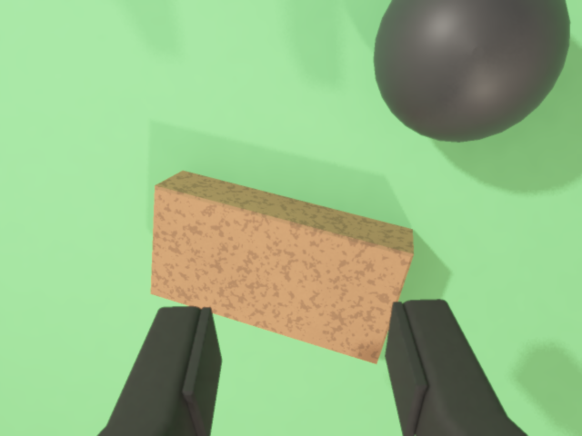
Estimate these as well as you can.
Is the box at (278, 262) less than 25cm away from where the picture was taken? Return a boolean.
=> true
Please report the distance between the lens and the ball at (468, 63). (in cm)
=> about 8.2cm
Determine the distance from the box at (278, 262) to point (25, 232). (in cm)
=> about 12.6cm
